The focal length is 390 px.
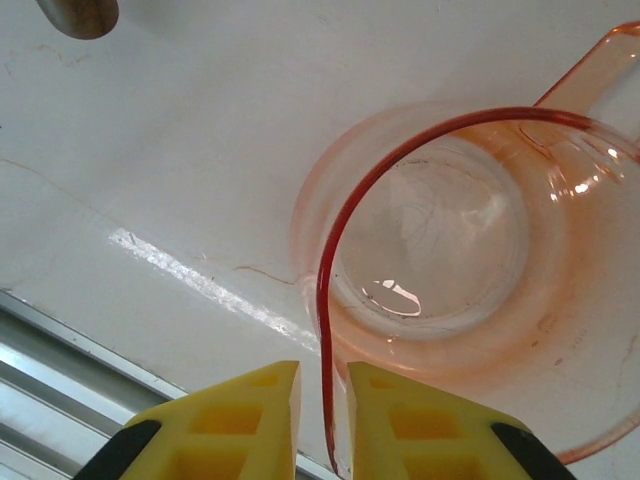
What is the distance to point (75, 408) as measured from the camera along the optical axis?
7.10 inches

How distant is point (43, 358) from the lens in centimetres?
17.8

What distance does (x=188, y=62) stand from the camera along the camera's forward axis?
0.156m

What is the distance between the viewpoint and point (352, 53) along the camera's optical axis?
15.3 centimetres

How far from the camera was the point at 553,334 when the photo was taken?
0.540 feet

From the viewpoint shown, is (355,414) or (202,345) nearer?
(355,414)

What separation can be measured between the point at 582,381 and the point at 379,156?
0.130m

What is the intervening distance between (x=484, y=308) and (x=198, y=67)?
15.3 centimetres

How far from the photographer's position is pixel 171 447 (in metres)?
0.057

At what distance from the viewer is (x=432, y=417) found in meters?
0.070

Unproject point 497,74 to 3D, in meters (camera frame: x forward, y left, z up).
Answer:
(0.151, -0.070, 0.064)

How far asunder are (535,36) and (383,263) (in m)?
0.105

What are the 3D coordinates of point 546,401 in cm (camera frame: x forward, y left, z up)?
(16.9, -9.9, -7.0)

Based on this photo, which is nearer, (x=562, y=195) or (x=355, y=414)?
(x=355, y=414)

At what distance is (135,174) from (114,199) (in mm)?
14

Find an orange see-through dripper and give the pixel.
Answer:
(440, 230)

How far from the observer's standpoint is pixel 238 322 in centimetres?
17.1
